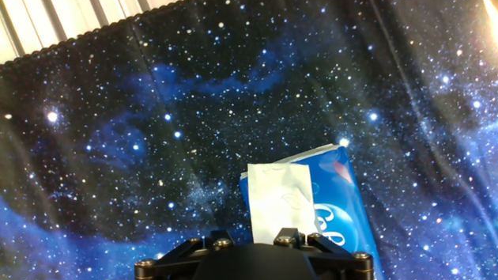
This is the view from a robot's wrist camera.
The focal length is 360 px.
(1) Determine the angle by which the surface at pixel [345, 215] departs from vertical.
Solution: approximately 86°
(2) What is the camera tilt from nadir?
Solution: approximately 3°
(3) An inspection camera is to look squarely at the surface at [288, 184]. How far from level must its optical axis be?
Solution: approximately 85°
